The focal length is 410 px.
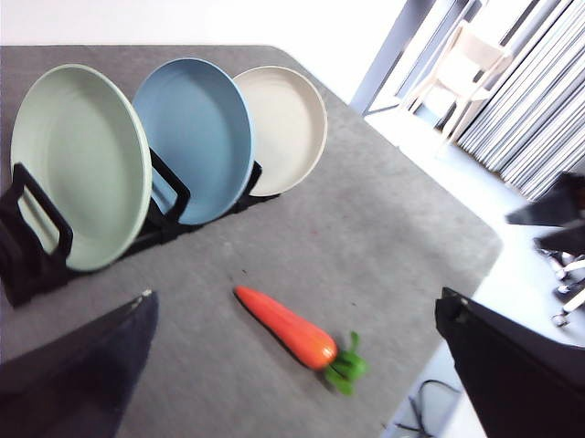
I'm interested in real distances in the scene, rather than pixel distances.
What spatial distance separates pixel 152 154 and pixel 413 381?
453 mm

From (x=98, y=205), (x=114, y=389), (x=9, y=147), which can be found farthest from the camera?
(x=9, y=147)

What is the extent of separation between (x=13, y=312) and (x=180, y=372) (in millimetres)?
171

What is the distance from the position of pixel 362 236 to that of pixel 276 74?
12.09 inches

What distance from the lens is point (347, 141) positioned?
3.155 feet

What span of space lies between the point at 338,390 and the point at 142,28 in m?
0.770

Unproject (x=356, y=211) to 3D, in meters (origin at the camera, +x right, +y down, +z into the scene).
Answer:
(0.108, -0.016, 0.776)

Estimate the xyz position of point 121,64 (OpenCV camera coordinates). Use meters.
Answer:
(-0.332, -0.291, 0.779)

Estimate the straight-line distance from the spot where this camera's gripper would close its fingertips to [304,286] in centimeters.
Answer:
46.1

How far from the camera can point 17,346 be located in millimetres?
385

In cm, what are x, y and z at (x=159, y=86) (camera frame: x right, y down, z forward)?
(-18.3, -17.5, 54.6)

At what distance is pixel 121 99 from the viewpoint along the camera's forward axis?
393 millimetres

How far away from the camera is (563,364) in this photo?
0.277 feet

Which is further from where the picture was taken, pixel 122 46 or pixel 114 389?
pixel 122 46

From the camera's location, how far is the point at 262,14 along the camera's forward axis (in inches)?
41.61

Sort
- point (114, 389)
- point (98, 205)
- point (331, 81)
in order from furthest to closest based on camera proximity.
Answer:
point (331, 81), point (98, 205), point (114, 389)

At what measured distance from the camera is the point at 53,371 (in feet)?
0.274

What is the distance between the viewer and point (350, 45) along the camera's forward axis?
1.514 metres

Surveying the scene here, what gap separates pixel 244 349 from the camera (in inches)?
18.85

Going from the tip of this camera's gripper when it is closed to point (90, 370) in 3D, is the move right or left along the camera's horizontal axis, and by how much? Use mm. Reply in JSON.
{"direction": "left", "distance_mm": 47}

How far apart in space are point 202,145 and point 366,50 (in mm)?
1302

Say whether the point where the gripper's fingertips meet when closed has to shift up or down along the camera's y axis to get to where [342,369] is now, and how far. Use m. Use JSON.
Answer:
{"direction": "down", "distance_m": 0.145}

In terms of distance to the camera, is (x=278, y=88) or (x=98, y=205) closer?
(x=98, y=205)

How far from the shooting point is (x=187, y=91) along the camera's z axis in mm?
537

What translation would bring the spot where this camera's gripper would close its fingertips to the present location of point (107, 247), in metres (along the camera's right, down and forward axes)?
(-0.194, 0.002, 0.289)

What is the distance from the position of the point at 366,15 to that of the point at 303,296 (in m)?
1.213
